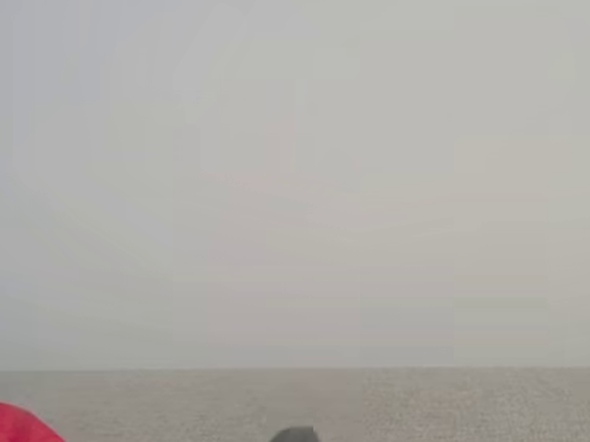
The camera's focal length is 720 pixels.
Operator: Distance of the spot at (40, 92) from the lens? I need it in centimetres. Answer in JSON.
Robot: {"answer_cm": 63.4}
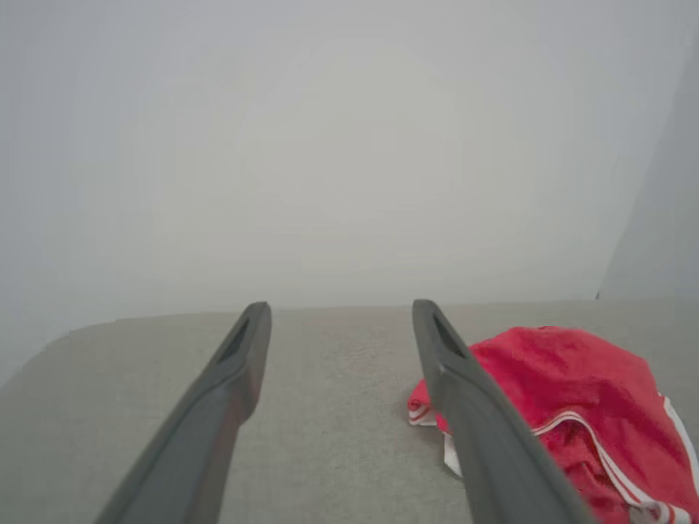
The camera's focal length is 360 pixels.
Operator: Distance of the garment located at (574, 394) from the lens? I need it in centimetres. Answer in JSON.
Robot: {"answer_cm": 25.8}
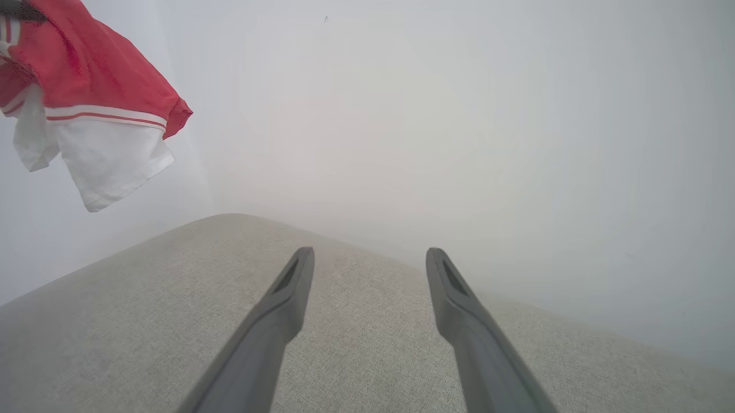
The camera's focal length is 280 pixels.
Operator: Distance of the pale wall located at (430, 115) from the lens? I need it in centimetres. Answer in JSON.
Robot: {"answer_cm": 43.1}
